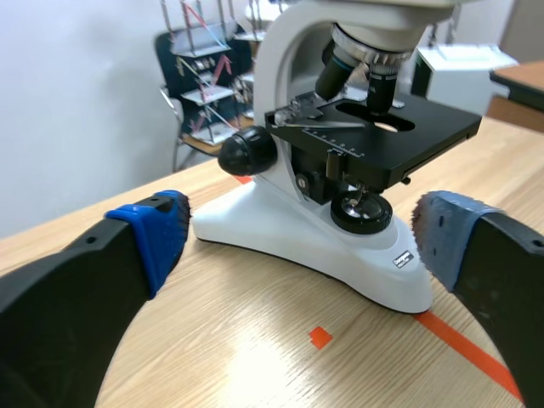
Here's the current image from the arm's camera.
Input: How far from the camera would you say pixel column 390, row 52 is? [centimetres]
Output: 23.7 centimetres
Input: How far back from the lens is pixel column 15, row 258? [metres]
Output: 0.434 metres
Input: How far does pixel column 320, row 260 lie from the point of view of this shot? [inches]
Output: 14.4 inches
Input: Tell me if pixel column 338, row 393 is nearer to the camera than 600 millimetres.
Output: Yep
